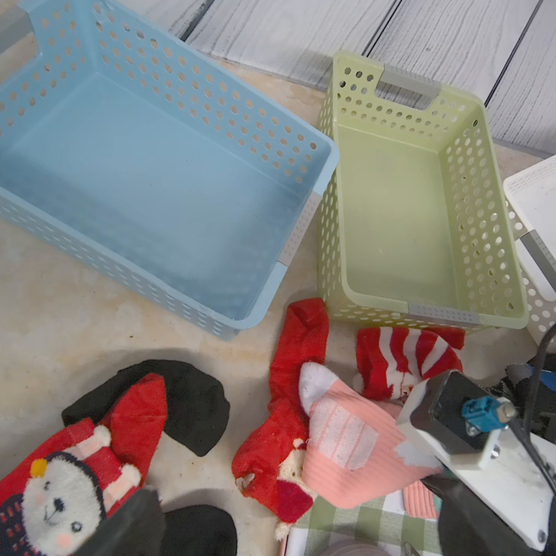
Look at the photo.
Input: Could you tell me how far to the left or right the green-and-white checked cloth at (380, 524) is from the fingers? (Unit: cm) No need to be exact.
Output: 8cm right
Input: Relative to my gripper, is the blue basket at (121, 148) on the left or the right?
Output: left
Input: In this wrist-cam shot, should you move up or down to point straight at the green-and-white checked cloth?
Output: down
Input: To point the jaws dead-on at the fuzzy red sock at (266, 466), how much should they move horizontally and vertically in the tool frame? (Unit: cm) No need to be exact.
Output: 2cm left, 14cm down
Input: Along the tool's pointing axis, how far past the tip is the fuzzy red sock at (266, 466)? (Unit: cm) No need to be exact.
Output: 13cm
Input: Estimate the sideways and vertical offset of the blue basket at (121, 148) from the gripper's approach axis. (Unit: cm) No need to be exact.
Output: 18cm left, 6cm up
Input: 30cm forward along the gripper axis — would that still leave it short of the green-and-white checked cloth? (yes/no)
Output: no
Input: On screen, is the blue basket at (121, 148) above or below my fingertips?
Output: above
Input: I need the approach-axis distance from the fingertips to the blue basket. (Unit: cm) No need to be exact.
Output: 33cm
